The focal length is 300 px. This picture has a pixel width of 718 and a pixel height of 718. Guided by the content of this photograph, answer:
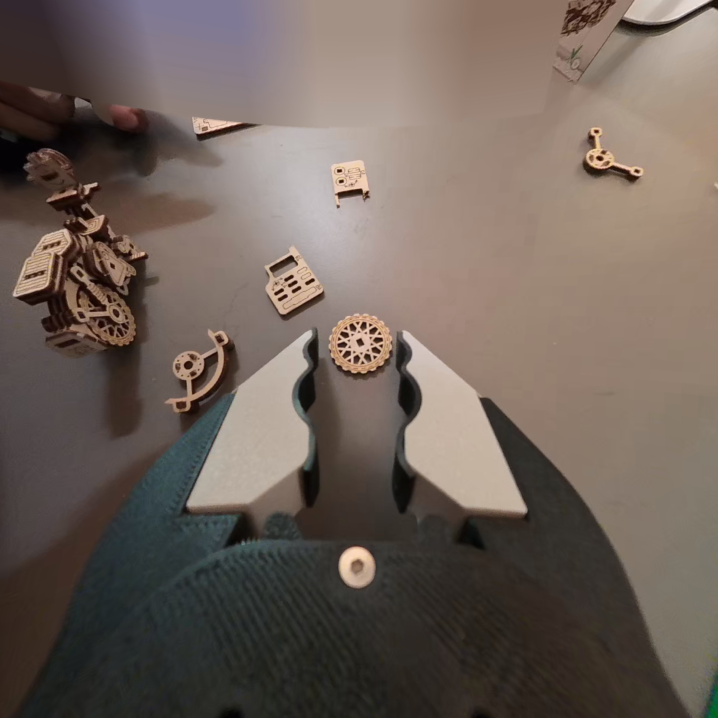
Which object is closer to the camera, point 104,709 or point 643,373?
point 104,709

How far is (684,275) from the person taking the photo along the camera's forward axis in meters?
0.162

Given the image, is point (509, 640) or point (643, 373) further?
point (643, 373)

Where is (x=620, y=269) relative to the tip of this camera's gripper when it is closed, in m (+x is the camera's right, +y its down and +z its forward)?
(0.144, -0.035, 0.013)

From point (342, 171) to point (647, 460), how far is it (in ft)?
0.748

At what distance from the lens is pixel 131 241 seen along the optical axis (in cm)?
18.0

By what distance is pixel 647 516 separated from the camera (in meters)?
0.130

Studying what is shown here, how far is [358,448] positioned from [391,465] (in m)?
0.017

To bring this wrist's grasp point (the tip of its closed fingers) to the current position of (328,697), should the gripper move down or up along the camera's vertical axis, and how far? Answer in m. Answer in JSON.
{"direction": "down", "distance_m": 0.057}

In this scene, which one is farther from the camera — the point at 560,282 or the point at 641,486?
the point at 560,282

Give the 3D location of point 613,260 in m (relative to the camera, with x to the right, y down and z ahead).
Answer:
(0.142, -0.055, 0.168)

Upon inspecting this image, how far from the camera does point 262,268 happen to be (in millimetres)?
181

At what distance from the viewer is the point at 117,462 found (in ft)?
0.497

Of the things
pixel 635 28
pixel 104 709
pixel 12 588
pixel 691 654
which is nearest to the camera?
pixel 104 709

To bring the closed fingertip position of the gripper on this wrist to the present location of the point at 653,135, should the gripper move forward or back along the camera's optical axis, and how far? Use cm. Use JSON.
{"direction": "forward", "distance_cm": 3.9}

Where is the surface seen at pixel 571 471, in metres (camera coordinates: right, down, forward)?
(0.097, 0.051, 0.137)

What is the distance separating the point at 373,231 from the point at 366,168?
0.051 m

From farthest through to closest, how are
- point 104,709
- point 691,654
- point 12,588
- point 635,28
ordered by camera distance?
point 635,28 > point 12,588 > point 691,654 > point 104,709

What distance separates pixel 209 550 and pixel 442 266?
167 millimetres

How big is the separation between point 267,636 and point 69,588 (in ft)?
0.535

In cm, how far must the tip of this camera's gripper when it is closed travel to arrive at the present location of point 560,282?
11.5

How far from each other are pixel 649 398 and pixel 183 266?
0.262 metres

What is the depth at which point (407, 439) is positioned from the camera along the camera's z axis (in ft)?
0.256

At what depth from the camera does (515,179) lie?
0.619 ft

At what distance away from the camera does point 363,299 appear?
171 millimetres

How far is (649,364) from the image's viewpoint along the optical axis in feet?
0.490

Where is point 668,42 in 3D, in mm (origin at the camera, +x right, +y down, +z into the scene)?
(221, -227, 216)
